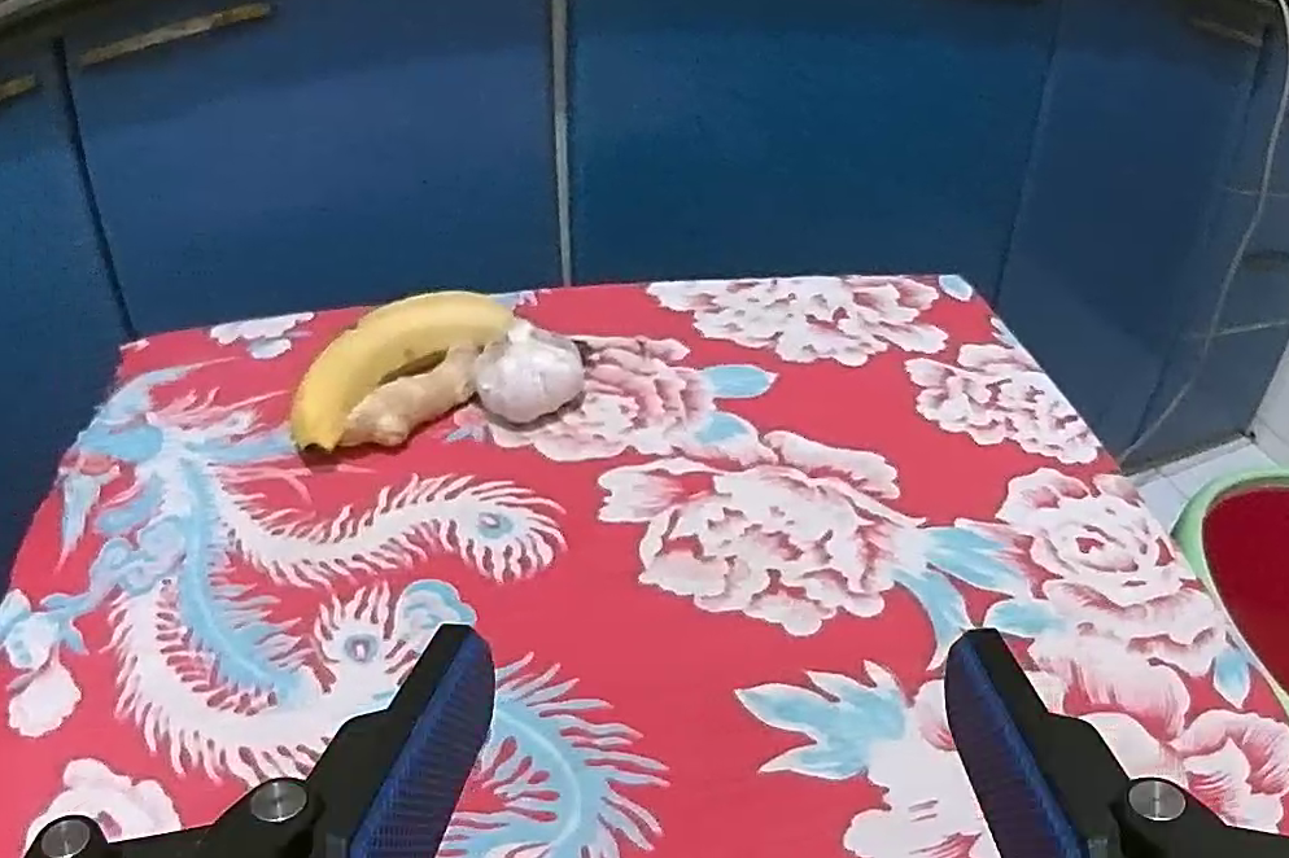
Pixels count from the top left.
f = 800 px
- To centre the banana in view, should the wrist camera pan left or right?
= left
- Would shoving the banana leftward bring it closer to the middle of the picture?
= no
